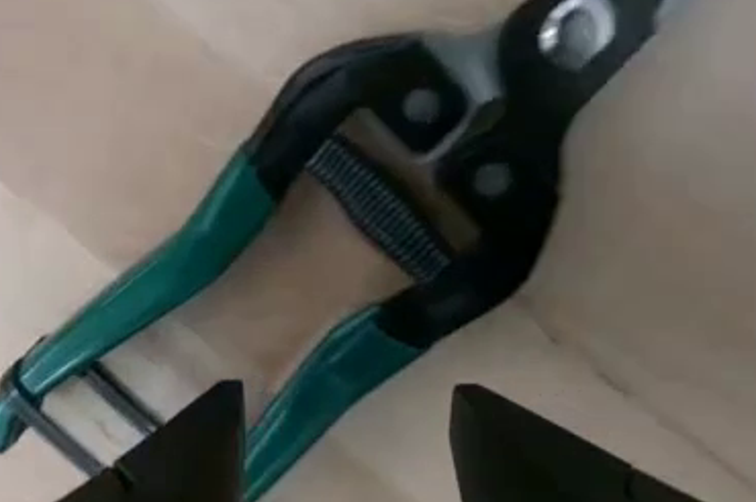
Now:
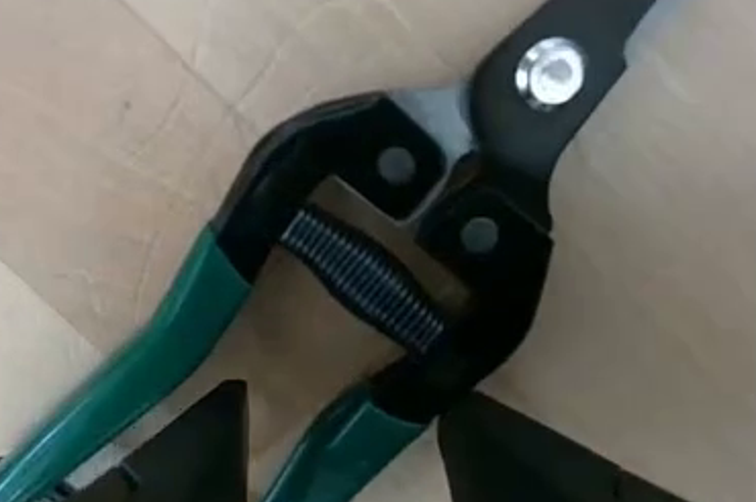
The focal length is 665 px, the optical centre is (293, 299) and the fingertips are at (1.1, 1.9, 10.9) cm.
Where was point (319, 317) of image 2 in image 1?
[333, 226]
